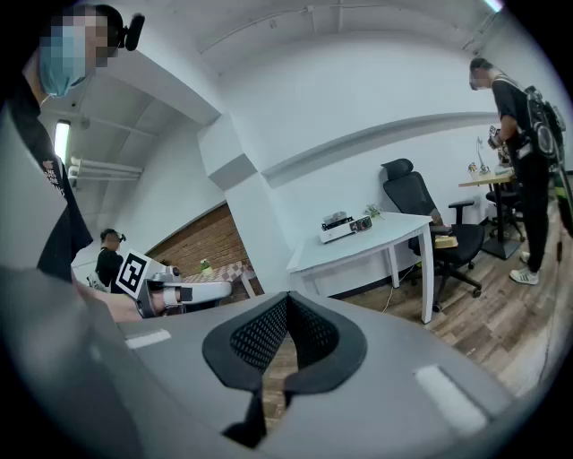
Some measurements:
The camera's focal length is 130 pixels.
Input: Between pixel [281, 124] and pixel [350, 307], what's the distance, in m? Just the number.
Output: 1.362
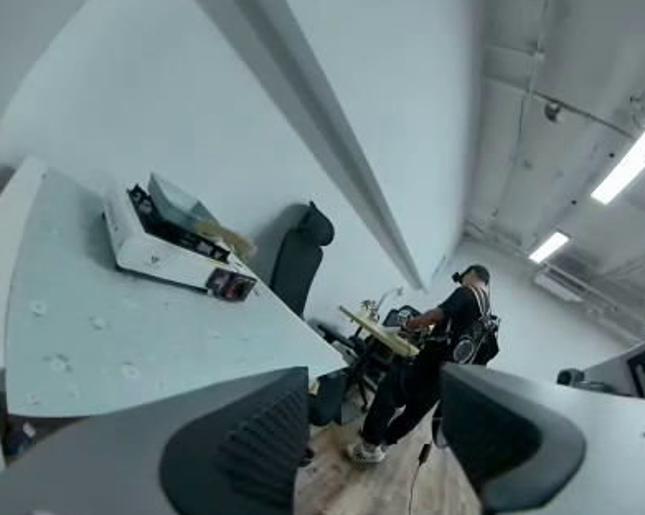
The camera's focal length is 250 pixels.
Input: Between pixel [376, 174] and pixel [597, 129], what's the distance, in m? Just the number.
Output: 2.092
